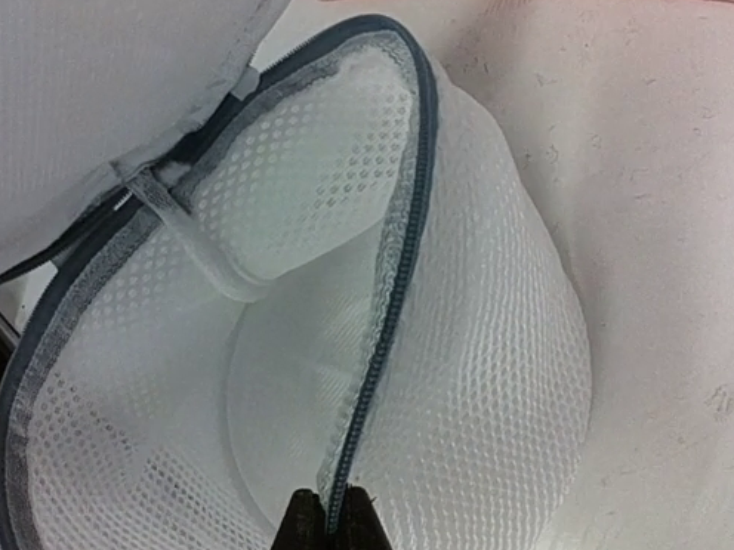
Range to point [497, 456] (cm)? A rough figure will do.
14
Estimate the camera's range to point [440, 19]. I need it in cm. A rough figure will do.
25
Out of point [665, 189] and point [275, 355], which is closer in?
point [665, 189]
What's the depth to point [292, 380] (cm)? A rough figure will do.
23
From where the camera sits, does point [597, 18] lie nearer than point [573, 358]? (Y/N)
N
